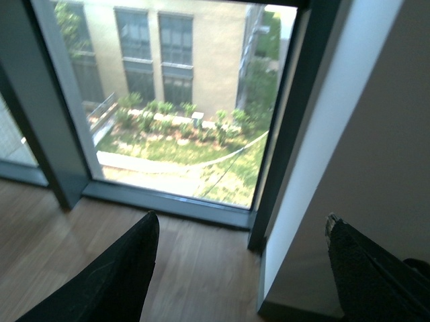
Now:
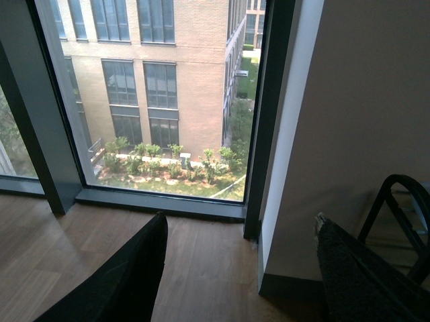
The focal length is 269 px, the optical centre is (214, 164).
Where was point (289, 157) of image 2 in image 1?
[300, 217]
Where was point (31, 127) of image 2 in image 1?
[32, 132]
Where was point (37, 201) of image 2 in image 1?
[45, 192]
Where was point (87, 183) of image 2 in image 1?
[93, 177]
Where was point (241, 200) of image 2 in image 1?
[248, 206]
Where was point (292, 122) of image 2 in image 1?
[309, 181]
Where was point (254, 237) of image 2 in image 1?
[258, 251]
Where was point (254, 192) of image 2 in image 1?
[262, 212]
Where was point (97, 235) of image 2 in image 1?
[103, 235]
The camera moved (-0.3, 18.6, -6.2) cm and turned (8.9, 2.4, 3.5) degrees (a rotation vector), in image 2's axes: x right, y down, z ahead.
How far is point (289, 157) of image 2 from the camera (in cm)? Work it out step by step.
Match in image 1: (300, 217)
Lens distortion: small
Corrected for the turn = (300, 217) rotated by (-8.9, -2.4, -3.5) degrees = (296, 256)
Parallax in y = 256 - 157 = 99 px
Pixels from centre = 256 - 164 = 92 px
Depth = (focal length · move down - pixels from centre · move ahead) / parallax = (269 · 18.6 - 92 · (-6.2)) / 99 = (5003.4 - (-570.4)) / 99 = 5573.8 / 99 = 56.3 cm
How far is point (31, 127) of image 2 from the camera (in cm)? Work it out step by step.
Match in image 1: (32, 132)
Lens distortion: small
Corrected for the turn = (32, 132) rotated by (-8.9, -2.4, -3.5) degrees = (15, 185)
Parallax in y = 185 - 127 = 58 px
Pixels from centre = 185 - 164 = 21 px
Depth = (focal length · move down - pixels from centre · move ahead) / parallax = (269 · 18.6 - 21 · (-6.2)) / 58 = (5003.4 - (-130.2)) / 58 = 5133.6 / 58 = 88.5 cm
